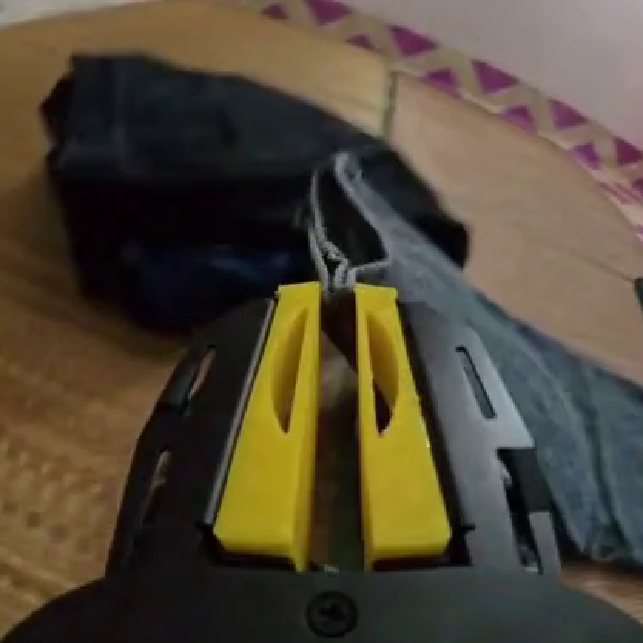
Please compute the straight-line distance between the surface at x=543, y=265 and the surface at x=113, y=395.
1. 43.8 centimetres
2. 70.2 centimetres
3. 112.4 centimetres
2
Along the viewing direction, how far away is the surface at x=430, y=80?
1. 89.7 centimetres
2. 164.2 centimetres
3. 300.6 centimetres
2
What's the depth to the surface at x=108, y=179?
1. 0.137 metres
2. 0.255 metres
2
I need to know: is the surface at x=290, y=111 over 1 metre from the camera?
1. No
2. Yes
1
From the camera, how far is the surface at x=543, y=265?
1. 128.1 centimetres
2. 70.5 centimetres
2
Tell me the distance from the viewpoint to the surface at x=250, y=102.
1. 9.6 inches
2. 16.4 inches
2
